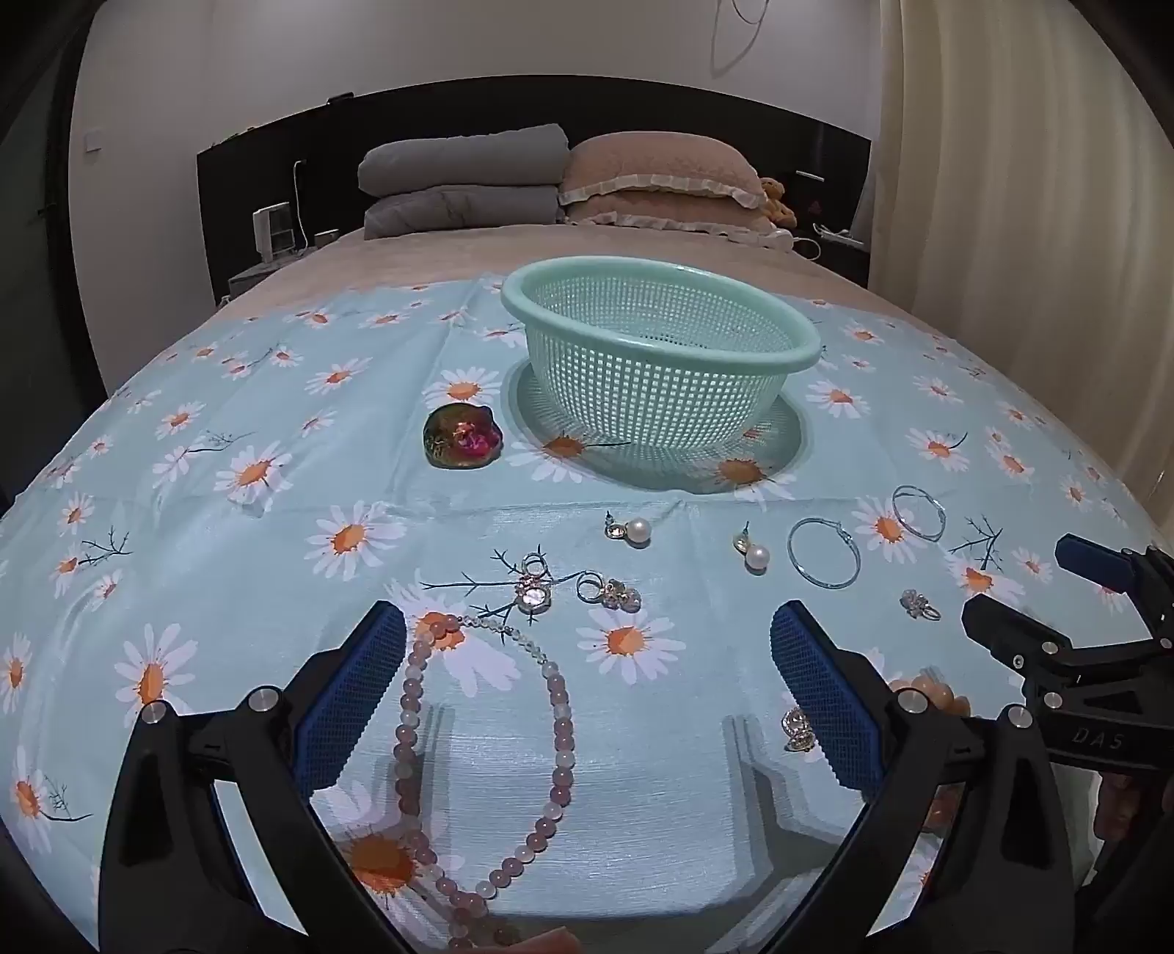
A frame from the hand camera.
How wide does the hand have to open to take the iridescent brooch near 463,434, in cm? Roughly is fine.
5 cm.
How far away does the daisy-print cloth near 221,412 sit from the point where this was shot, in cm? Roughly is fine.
29 cm.
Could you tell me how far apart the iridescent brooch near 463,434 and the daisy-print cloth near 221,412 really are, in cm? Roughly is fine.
25 cm.
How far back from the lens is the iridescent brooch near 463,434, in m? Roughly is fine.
0.24 m.
